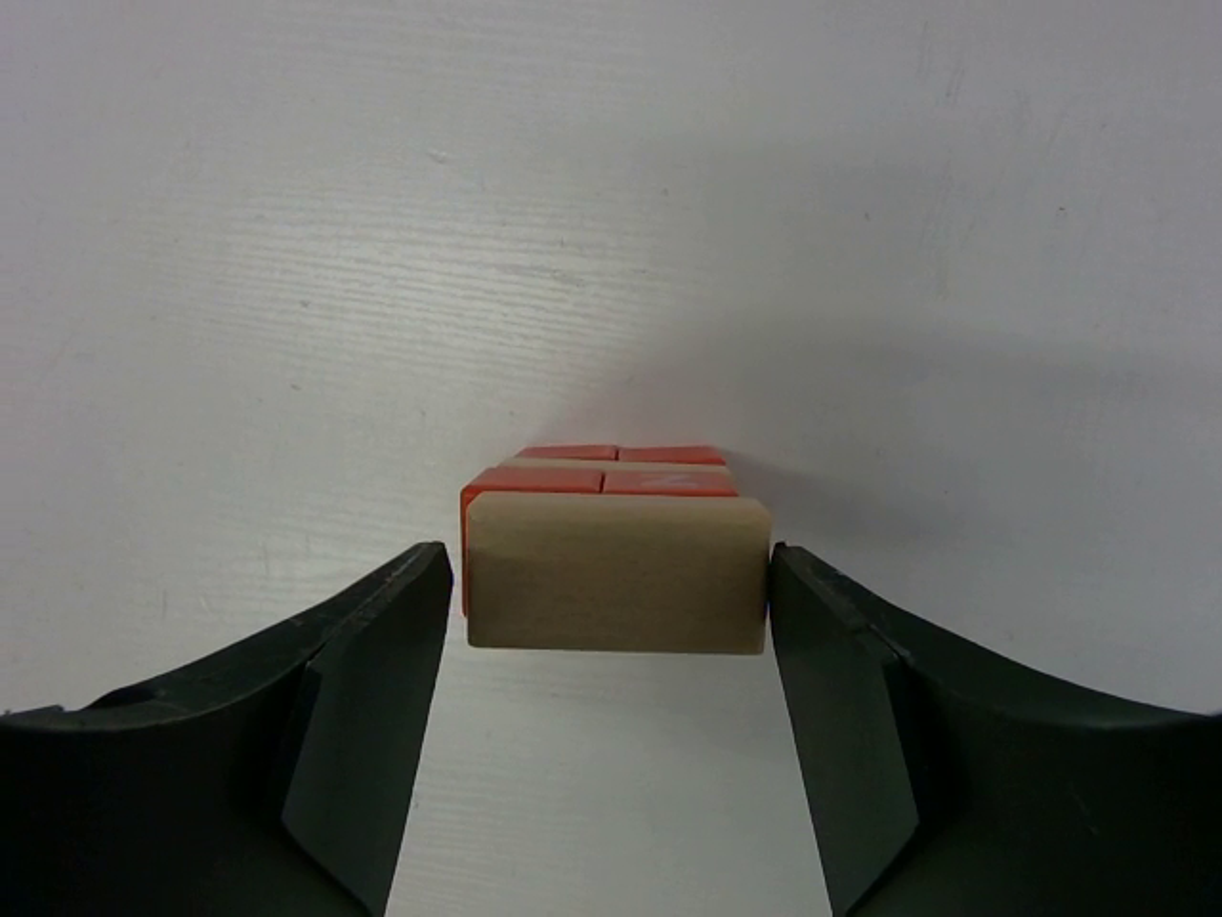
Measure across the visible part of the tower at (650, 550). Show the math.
True span ≈ 5.8 cm
Edge pixels: (463, 550), (768, 550)
Span in the image = 768 - 463 = 305 px
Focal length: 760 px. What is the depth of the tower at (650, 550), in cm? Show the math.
Depth = focal length × true span / span in the image = 760 × 5.8 / 305 = 14.5 cm
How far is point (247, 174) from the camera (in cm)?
22.3
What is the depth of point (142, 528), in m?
0.239
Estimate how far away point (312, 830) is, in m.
0.085
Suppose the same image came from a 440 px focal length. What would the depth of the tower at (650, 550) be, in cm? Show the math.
Depth = focal length × true span / span in the image = 440 × 5.8 / 305 = 8.4 cm
